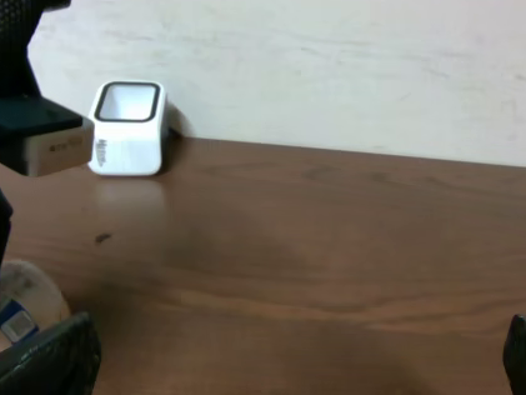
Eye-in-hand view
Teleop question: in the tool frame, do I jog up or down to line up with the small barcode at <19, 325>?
Move down.
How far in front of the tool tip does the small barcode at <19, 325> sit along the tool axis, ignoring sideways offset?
I'd say 10.9 cm.
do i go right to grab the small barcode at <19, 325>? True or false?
False.
